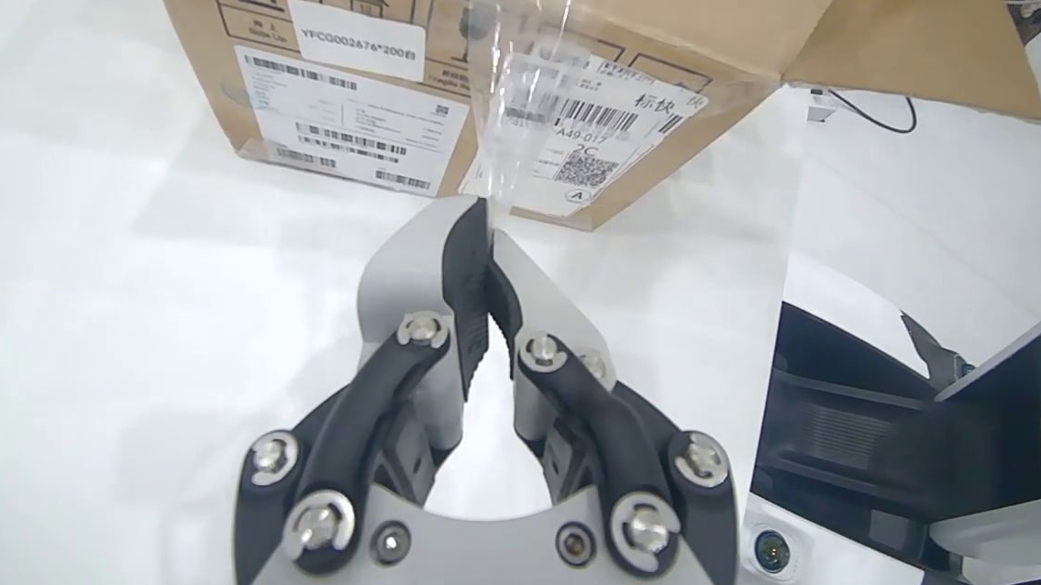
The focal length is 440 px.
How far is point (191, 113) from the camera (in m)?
0.264
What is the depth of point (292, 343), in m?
0.235
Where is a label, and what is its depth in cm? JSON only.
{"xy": [320, 118], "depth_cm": 21.8}
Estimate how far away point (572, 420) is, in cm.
7.9
